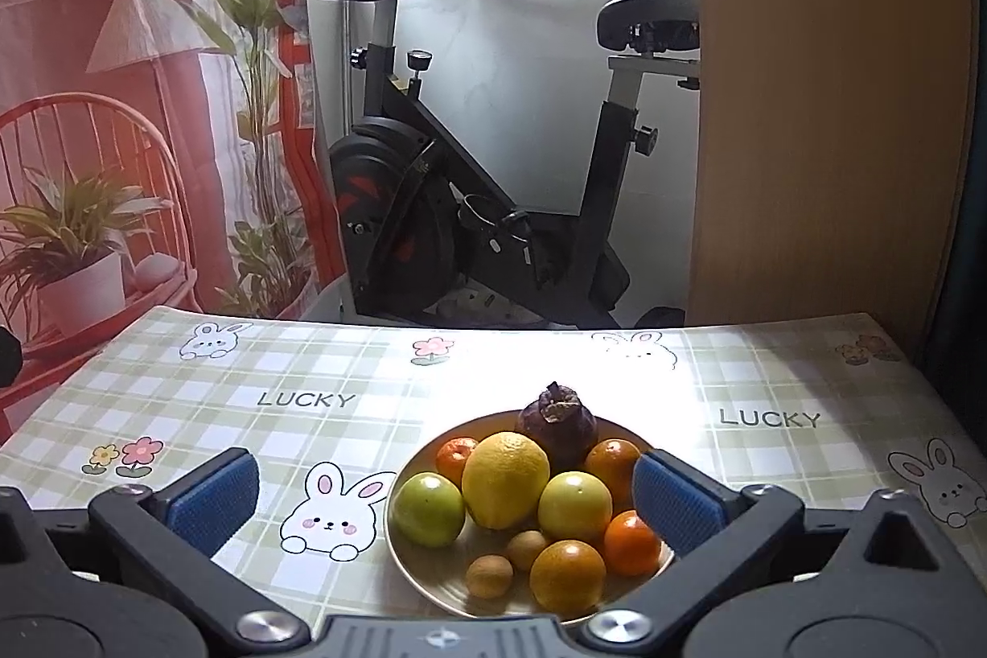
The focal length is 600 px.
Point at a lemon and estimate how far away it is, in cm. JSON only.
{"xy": [507, 470], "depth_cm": 35.6}
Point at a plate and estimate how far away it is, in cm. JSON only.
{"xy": [436, 572], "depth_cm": 35.2}
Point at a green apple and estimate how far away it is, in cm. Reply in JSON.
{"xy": [427, 503], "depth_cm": 36.0}
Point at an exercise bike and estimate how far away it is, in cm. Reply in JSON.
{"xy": [427, 220], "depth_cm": 136.4}
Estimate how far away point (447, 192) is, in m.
1.331
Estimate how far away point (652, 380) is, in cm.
51.4
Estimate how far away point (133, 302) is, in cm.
81.7
